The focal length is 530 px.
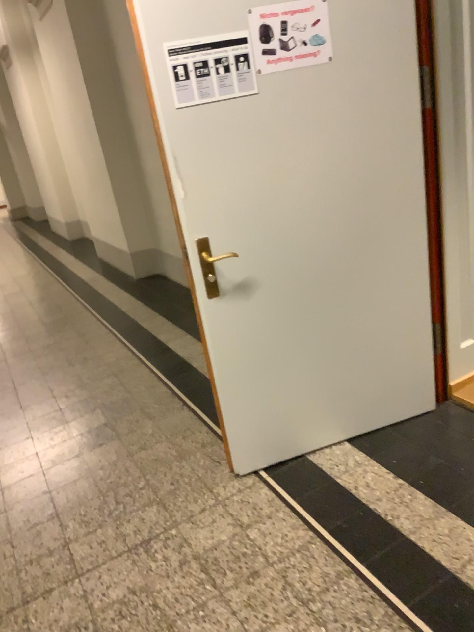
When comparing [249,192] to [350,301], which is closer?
[249,192]

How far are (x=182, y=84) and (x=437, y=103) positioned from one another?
1.10 m

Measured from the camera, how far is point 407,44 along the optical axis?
2.01 meters

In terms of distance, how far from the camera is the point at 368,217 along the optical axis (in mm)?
2150

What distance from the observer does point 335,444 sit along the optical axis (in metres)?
2.41

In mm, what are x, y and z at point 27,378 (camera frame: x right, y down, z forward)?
(-1497, 492, 3789)

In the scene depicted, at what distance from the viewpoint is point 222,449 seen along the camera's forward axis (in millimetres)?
2453

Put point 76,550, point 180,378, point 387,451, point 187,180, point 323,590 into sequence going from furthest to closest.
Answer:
point 180,378
point 387,451
point 76,550
point 187,180
point 323,590

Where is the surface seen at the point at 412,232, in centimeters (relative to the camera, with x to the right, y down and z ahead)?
(75, -33, 223)

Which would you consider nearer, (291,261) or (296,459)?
(291,261)

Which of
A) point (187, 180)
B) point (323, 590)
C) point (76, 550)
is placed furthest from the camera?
point (76, 550)

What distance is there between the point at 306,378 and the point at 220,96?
1188 millimetres

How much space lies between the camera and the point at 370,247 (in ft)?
7.19

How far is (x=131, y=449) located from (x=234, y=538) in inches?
34.6

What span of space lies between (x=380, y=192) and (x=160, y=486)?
1.58 metres

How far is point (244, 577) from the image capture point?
1.82 metres

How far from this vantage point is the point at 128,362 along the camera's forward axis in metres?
3.72

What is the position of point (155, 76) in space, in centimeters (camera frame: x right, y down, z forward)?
(-28, -80, 182)

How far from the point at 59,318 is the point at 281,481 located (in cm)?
332

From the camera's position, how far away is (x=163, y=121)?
1815mm

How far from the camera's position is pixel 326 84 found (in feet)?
6.37

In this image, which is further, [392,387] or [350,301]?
[392,387]

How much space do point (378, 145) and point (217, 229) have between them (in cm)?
72
